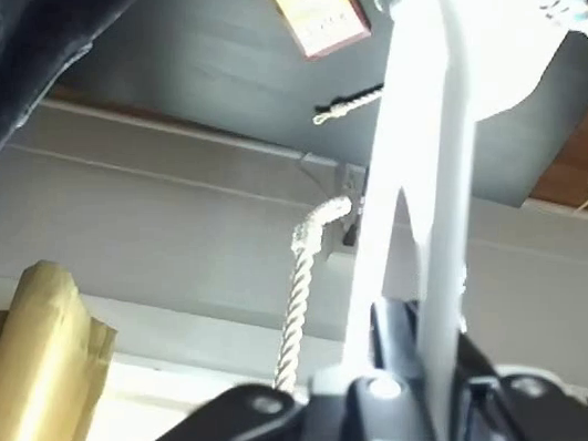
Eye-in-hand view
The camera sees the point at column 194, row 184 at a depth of 1.8 metres.
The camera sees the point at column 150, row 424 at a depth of 1.3 metres.
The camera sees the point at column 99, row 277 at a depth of 1.5 metres.
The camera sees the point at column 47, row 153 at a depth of 1.7 metres.
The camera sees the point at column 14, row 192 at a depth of 1.6 metres.
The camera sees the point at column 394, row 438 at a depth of 0.1 metres.
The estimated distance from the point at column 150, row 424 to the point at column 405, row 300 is 1.2 metres.
